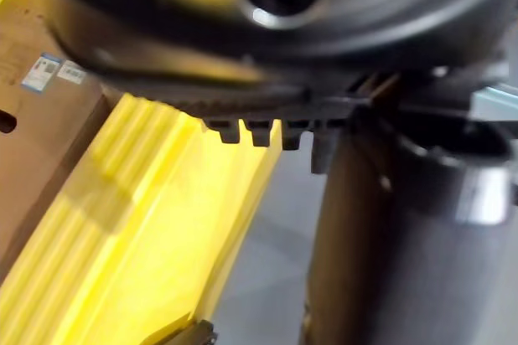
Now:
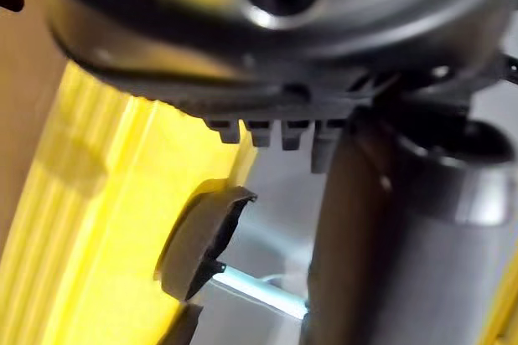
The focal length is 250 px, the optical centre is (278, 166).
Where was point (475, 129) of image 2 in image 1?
on the gripper
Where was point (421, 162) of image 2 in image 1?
on the gripper
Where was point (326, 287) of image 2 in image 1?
on the gripper
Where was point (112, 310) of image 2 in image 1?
out of view
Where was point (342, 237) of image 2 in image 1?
on the gripper
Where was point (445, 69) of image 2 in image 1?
on the gripper
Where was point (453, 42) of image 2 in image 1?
on the gripper
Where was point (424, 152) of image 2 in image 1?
on the gripper
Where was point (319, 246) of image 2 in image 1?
on the gripper
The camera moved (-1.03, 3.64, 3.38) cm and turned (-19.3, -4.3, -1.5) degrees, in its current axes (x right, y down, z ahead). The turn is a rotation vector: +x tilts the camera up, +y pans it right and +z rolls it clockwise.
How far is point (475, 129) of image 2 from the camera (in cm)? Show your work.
Match in image 1: it moves with the camera, so can't triangulate
Estimated depth ≈ 5.0 cm
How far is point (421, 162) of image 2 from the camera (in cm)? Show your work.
Match in image 1: it moves with the camera, so can't triangulate
Estimated depth ≈ 4.3 cm
